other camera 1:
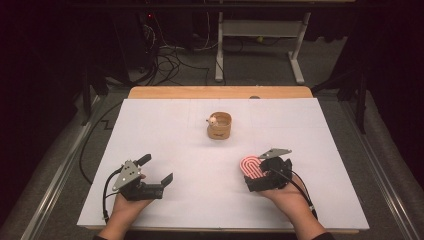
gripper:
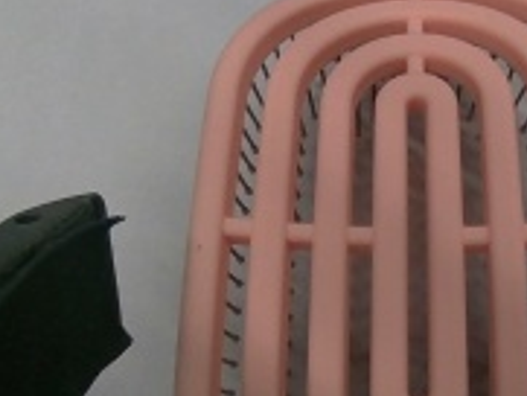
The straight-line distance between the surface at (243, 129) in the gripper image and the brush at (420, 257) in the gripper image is 0.04 metres.
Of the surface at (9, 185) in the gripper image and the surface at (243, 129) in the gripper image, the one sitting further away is the surface at (9, 185) in the gripper image.
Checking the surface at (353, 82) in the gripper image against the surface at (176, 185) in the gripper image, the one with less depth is the surface at (353, 82) in the gripper image.
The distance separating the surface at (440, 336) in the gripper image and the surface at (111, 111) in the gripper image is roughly 0.10 metres.
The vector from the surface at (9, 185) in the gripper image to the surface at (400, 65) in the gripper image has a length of 0.09 metres.
